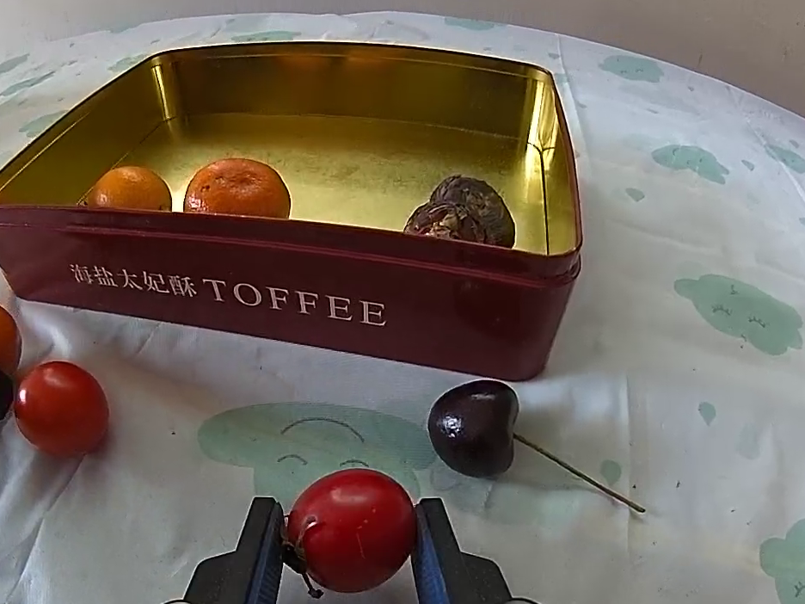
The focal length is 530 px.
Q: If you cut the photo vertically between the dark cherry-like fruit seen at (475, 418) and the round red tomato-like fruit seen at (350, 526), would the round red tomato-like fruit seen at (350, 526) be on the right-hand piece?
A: no
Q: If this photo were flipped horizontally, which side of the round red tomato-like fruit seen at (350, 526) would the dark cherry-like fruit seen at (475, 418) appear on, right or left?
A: left
